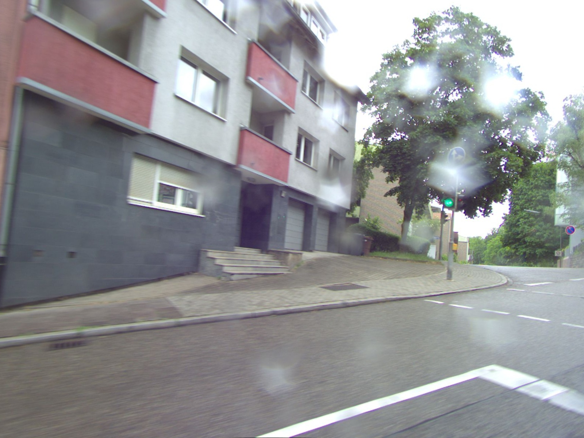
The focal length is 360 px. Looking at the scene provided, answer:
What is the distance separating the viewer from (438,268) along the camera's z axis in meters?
14.0

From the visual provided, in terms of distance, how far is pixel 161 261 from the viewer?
905 cm

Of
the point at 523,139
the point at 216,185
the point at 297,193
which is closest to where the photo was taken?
the point at 216,185

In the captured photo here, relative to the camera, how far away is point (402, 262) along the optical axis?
1531cm

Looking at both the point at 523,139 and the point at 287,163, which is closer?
the point at 287,163

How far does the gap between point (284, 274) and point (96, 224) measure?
554 cm

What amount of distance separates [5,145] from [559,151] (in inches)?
1577

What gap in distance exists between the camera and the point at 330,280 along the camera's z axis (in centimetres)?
1040

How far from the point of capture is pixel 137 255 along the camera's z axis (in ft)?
27.3

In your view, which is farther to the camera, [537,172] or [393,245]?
[537,172]

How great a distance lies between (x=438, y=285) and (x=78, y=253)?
9136 millimetres

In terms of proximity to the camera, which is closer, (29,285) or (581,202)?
(29,285)

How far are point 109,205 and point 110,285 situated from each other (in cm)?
175

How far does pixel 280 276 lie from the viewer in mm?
10641

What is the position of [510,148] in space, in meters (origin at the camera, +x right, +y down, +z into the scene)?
(9.59, -3.01, 16.36)

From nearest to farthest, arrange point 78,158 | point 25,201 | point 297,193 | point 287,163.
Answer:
point 25,201 → point 78,158 → point 287,163 → point 297,193

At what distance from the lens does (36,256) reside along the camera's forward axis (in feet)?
21.3

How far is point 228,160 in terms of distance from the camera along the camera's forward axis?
35.8 feet

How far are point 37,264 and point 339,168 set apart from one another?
14293 millimetres

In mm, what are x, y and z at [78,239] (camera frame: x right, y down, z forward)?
(-4428, 405, 7242)

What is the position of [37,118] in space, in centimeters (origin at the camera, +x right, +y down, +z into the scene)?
(-472, -180, 646)

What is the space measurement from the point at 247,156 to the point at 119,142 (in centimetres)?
421

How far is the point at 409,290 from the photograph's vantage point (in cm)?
935
